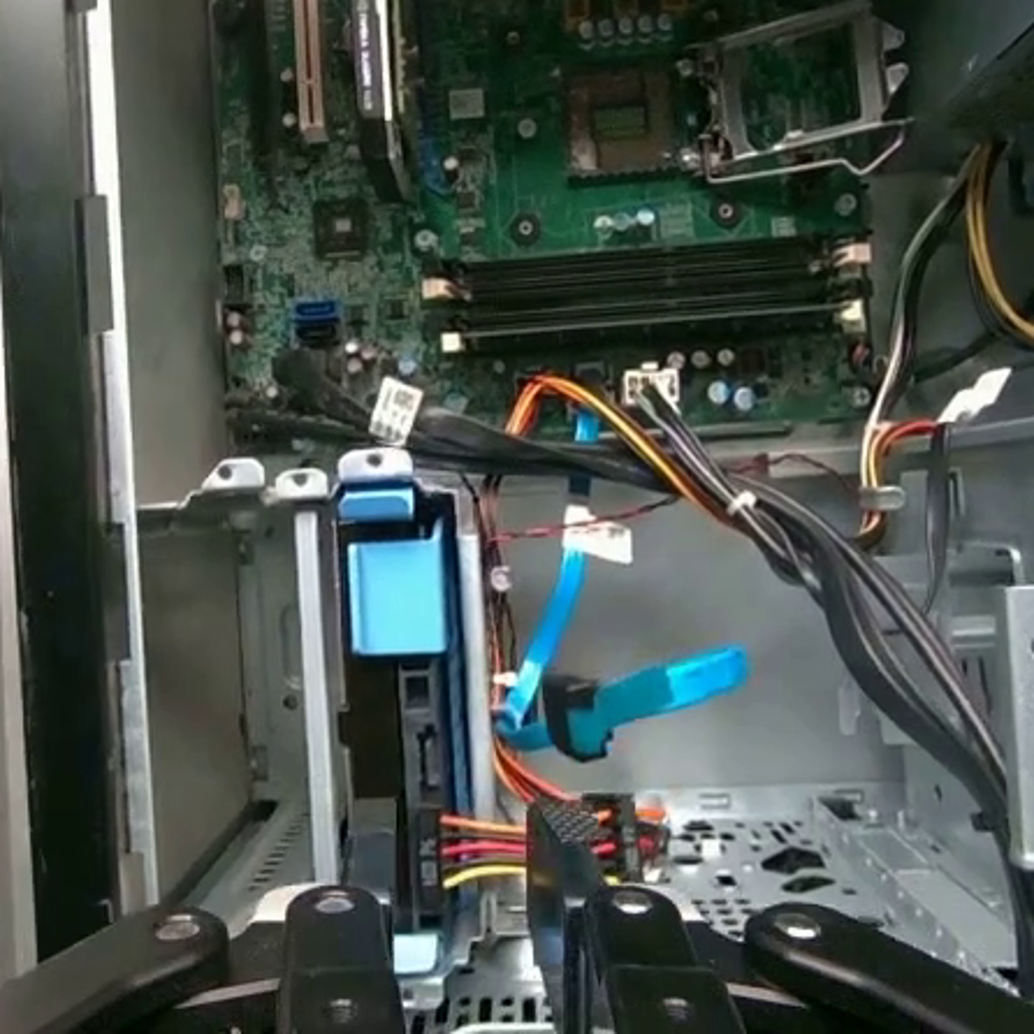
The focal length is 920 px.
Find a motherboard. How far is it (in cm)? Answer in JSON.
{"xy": [522, 147], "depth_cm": 35.7}
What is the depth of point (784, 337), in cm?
34.2
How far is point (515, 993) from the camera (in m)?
0.218
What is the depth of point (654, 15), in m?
0.349
